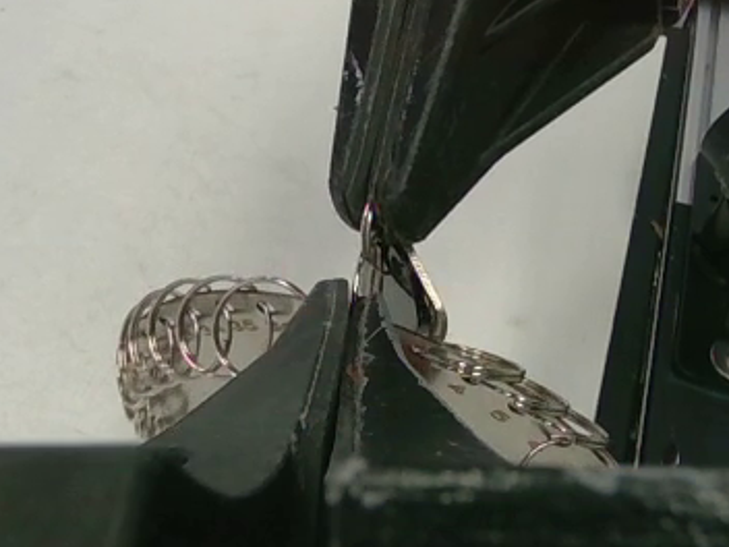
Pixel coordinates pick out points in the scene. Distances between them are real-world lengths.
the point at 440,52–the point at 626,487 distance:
0.114 meters
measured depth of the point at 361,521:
0.034 meters
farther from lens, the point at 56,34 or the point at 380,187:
The point at 56,34
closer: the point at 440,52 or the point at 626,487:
The point at 626,487
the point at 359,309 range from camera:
0.132 meters
